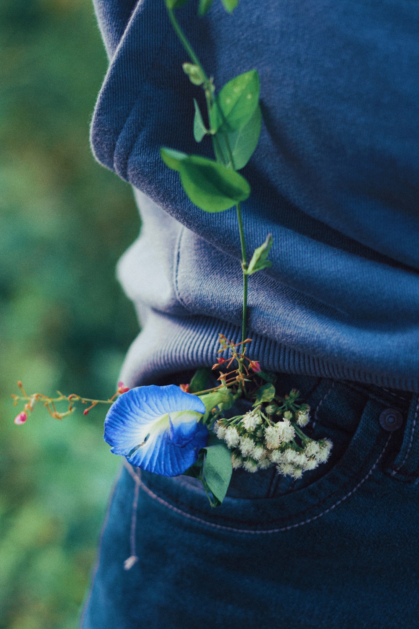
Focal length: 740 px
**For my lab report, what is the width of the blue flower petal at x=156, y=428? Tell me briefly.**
47 millimeters, roughly.

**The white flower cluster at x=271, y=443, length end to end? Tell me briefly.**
Approximately 56 millimeters.

